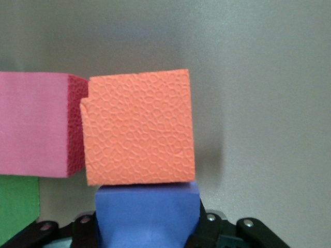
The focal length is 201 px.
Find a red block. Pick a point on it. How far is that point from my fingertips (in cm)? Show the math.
Where the fingertips would meet: at (153, 197), depth ~ 16.4 cm
Red block: at (37, 124), depth ~ 11.1 cm
Forward = object depth - fingertip depth = 11.1 - 16.4 = -5.3 cm
Right of the fingertips ~ -6.2 cm
Down from the fingertips ~ -6.0 cm
Distance = sqrt(forward**2 + right**2 + down**2) = sqrt((-5.3)**2 + (-6.2)**2 + (-6.0)**2) = 10.1 cm
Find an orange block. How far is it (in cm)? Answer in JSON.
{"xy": [138, 133], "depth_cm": 10.4}
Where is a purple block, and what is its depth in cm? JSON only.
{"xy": [147, 214], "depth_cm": 10.6}
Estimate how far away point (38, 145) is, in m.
0.112
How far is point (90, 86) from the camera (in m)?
0.105
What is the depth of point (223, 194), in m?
0.165
